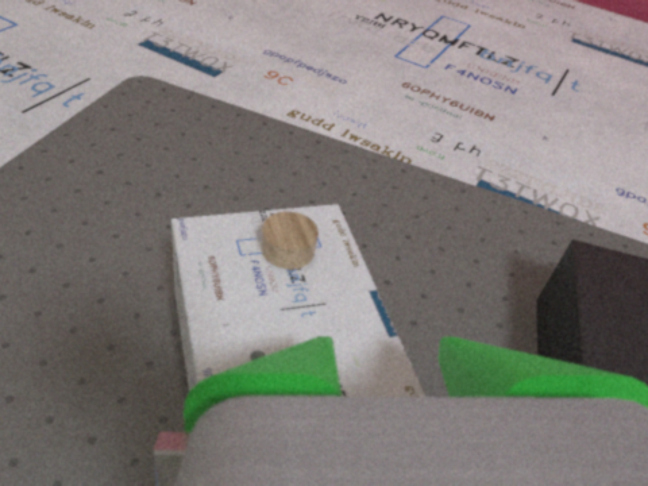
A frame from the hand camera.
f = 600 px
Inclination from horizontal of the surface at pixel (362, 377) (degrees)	0
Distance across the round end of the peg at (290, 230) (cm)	2
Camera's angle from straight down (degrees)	47
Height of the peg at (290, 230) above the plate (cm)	1
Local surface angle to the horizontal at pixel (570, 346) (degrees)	90
